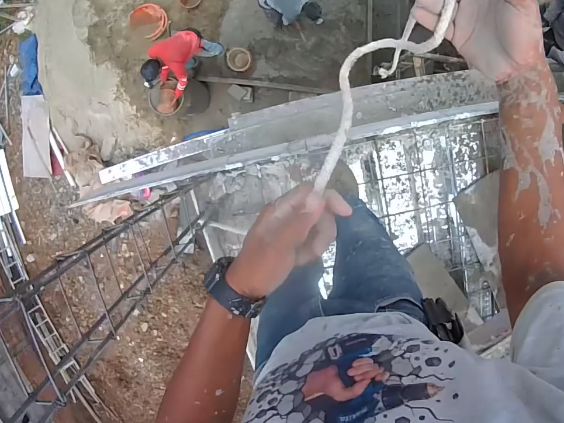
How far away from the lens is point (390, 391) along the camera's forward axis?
0.917 ft

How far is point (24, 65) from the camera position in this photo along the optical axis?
422.9 centimetres

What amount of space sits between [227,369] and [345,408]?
139 mm

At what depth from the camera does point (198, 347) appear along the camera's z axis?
356 millimetres

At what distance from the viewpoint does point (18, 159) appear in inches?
183.04

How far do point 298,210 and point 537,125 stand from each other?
250mm

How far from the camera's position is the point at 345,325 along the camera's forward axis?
1.694 feet

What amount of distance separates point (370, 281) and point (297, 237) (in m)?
0.332

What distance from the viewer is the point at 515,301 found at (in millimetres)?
322

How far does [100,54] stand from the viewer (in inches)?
144.47

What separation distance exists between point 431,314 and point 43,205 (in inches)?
230.92

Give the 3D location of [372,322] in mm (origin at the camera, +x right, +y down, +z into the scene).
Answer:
(131, 165, 500)

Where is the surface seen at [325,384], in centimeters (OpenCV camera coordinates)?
(4.1, 17.7, 33.5)

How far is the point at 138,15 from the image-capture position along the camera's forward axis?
3617 millimetres

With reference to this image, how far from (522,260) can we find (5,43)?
6.835m

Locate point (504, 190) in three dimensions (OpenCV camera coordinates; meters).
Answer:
(0.231, -0.023, 0.324)

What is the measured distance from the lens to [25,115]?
4.284 meters

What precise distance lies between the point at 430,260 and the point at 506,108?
3.892ft
